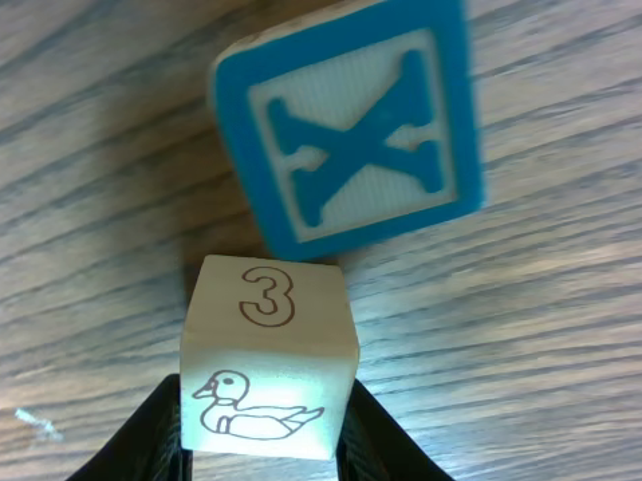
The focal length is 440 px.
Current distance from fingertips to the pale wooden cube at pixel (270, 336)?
Around 0.027 metres to the pale wooden cube at pixel (270, 336).

